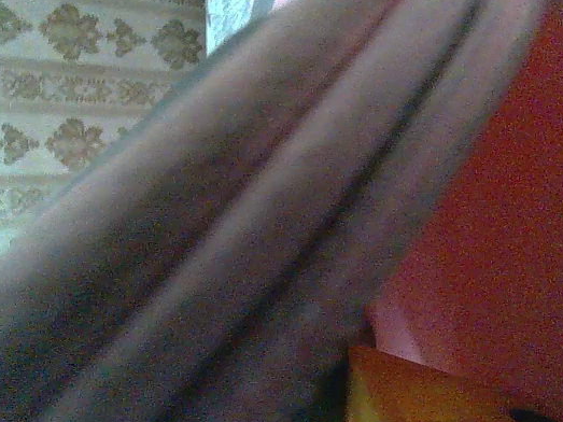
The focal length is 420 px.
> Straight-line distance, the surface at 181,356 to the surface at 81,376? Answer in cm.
Approximately 1.6 centimetres
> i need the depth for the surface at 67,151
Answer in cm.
Approximately 53.1 centimetres
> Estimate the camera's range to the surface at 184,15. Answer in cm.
Approximately 58.7 centimetres
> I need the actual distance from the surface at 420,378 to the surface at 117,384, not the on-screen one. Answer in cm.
Approximately 5.2 centimetres
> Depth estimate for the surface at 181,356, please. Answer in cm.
Approximately 7.1 centimetres
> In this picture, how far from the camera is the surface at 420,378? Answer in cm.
Approximately 7.6 centimetres
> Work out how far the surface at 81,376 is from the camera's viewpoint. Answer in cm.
Approximately 6.7 centimetres
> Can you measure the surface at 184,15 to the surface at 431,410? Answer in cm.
Approximately 62.3 centimetres
